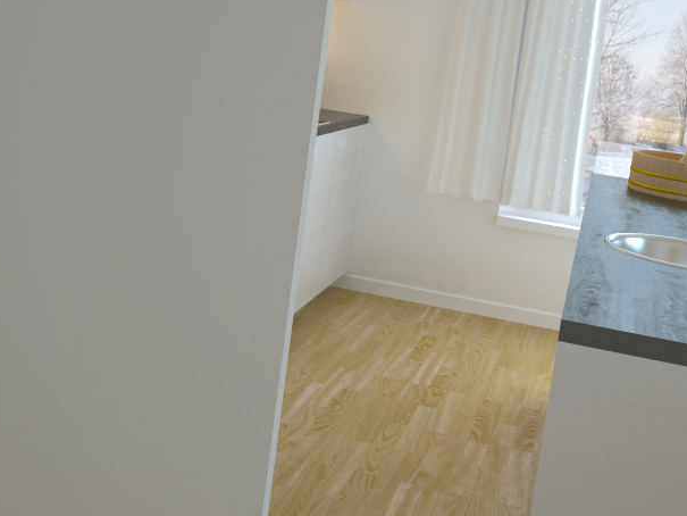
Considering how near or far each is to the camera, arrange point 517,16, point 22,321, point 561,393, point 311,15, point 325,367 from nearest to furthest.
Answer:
point 311,15
point 22,321
point 561,393
point 325,367
point 517,16

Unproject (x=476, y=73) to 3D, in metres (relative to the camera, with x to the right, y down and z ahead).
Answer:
(0.68, -0.94, 5.06)

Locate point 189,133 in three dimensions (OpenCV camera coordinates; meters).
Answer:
(-0.15, -0.12, 0.95)

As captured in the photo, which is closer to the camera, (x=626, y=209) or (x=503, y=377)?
(x=626, y=209)

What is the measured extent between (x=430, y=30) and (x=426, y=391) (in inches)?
78.4

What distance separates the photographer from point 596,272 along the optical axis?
2.22m

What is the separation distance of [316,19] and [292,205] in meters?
0.17

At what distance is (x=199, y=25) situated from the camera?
36.7 inches

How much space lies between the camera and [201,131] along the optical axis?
951 mm

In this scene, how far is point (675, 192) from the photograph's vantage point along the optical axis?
3585 mm

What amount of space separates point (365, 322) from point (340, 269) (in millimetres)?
455

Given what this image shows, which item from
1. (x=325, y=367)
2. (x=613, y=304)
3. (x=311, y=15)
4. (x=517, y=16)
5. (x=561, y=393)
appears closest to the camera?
(x=311, y=15)

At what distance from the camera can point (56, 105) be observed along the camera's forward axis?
99 cm

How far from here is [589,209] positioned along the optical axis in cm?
309

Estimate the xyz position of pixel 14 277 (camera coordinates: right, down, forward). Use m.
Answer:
(-0.33, 0.02, 1.03)

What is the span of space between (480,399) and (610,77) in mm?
1917

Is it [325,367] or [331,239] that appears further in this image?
[331,239]

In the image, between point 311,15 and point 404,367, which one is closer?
point 311,15

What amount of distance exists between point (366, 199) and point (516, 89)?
1.00m

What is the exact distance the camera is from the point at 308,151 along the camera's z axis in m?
0.93

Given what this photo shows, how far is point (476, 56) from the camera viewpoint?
199 inches

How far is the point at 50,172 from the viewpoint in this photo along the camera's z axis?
3.28 ft

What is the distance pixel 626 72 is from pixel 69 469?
4.47 metres
